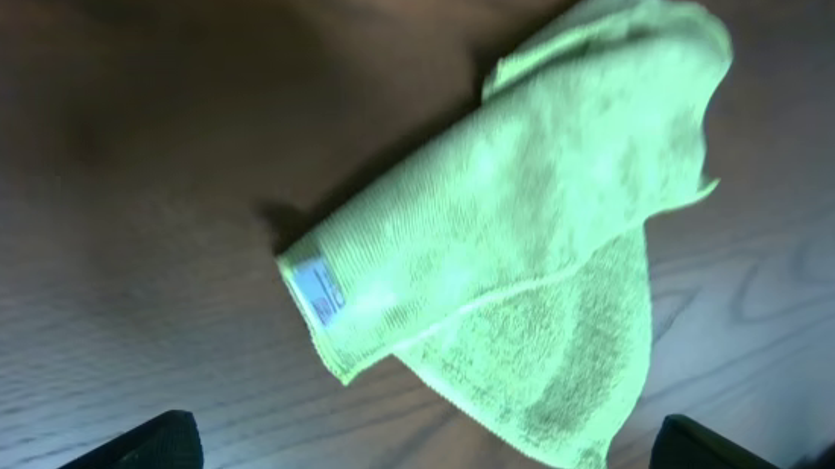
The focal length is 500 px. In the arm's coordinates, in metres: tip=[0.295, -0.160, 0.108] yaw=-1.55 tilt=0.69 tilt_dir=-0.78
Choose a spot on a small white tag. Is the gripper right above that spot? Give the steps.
Small white tag: pixel (315, 283)
Going straight down, the gripper lands at: (268, 345)
Offset right in the image: about 0.014 m
Offset up in the image: about 0.026 m
Image right, in the arm's axes = (cos(yaw), sin(yaw)) = (cos(-1.55), sin(-1.55)) = (0.021, -1.000)
Image up, in the arm's axes = (-sin(yaw), cos(yaw)) = (1.000, 0.021)
Move = offset right * image right + offset up * image up = 0.014 * (0.021, -1.000) + 0.026 * (1.000, 0.021) = (0.026, -0.013) m
Target = tip + move = (0.295, -0.160) + (0.026, -0.013) = (0.321, -0.173) m
Distance to move = sqrt(0.026^2 + (-0.013)^2) = 0.029 m
Lined up (within 0.02 m)? 0.029 >= 0.02, so no
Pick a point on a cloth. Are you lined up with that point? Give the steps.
Cloth: pixel (469, 272)
Going straight down, the gripper lands at: (268, 345)
Offset right in the image: about 0.087 m
Offset up in the image: about 0.029 m
Image right, in the arm's axes = (cos(yaw), sin(yaw)) = (cos(-1.55), sin(-1.55)) = (0.021, -1.000)
Image up, in the arm's axes = (-sin(yaw), cos(yaw)) = (1.000, 0.021)
Move = offset right * image right + offset up * image up = 0.087 * (0.021, -1.000) + 0.029 * (1.000, 0.021) = (0.031, -0.086) m
Target = tip + move = (0.295, -0.160) + (0.031, -0.086) = (0.326, -0.246) m
Distance to move = sqrt(0.031^2 + (-0.086)^2) = 0.091 m
Lined up (within 0.02 m)? 0.091 >= 0.02, so no
